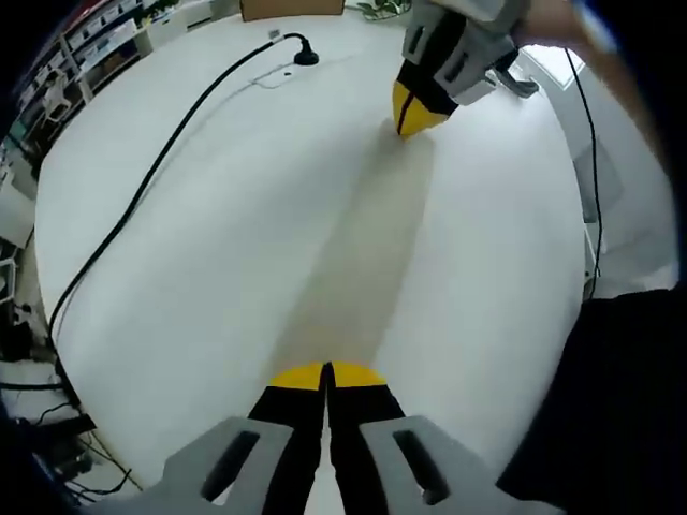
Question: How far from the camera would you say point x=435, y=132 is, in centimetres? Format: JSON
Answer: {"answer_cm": 22.2}

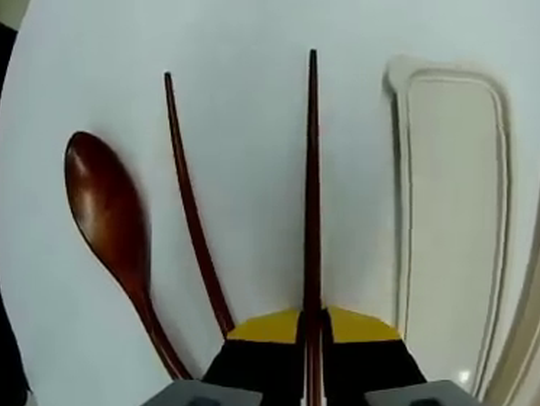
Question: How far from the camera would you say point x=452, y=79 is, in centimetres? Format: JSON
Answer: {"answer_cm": 10.7}

